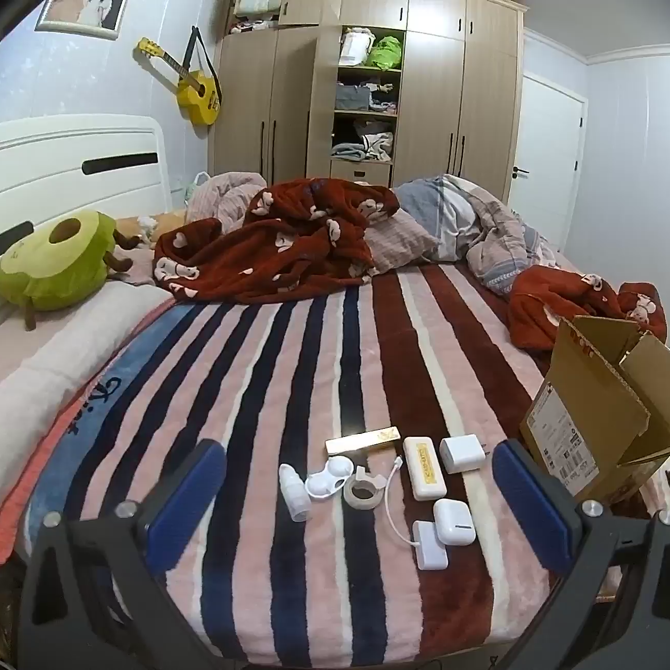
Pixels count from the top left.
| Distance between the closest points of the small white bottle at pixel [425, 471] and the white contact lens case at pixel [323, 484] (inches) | 2.4 |
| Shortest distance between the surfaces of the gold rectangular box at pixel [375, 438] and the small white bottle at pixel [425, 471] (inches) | 0.4 |
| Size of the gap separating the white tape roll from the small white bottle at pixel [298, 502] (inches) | 1.4 |
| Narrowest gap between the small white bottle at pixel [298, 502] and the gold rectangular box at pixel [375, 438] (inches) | 1.9 |
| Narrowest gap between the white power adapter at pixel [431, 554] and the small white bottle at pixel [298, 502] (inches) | 4.1 |
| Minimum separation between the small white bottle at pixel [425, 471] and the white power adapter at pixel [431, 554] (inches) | 1.3 |
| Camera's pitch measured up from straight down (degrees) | 58 |
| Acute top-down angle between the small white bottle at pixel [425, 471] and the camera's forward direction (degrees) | 2 |
